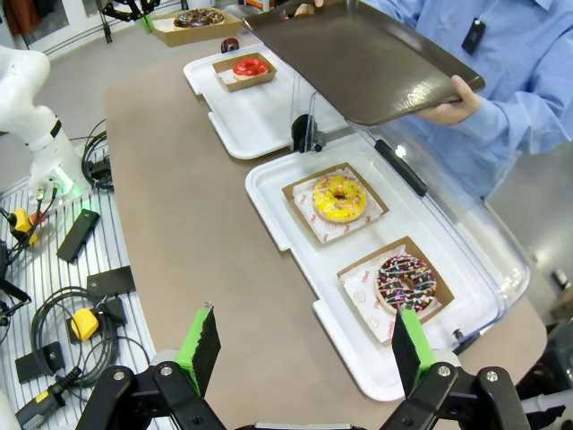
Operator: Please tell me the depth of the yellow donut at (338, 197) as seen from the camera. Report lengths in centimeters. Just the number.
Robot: 55.1
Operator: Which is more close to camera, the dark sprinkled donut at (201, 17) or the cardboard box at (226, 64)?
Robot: dark sprinkled donut
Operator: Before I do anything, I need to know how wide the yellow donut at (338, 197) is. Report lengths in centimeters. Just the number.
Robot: 9.2
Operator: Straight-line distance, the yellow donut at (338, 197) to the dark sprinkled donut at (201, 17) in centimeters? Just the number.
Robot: 39.7
